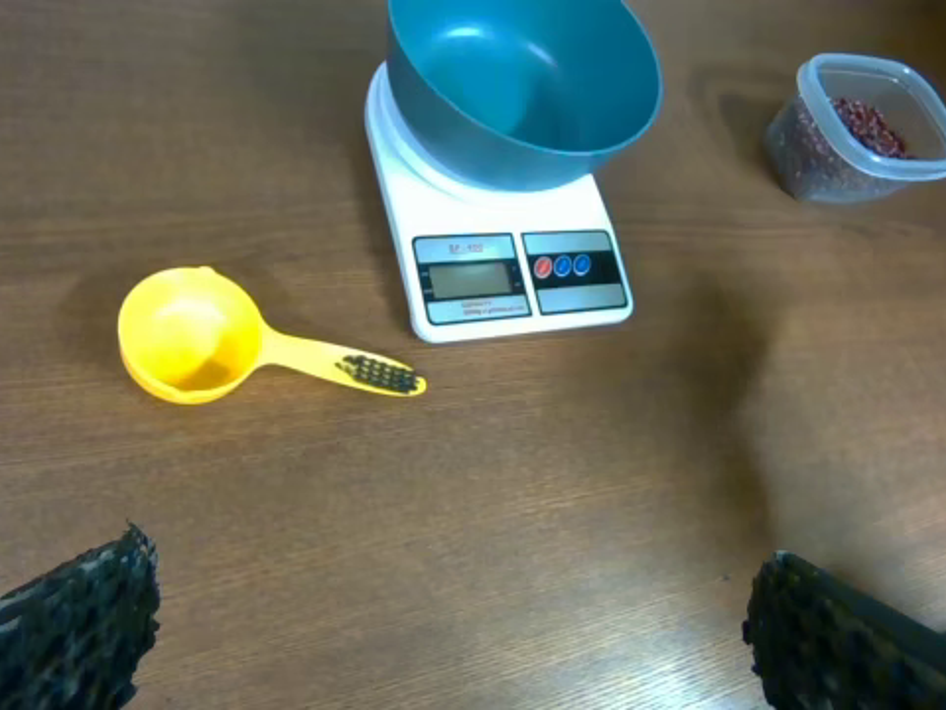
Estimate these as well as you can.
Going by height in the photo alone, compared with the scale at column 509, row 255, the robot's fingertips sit lower.
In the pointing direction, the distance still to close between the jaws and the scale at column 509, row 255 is 12.3 inches.
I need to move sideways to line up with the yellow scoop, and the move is 5.3 inches left.
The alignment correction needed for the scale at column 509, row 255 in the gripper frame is 1.1 inches right and 1.8 inches down.
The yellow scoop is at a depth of 12.8 inches.
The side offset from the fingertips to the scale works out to 1.1 inches right.
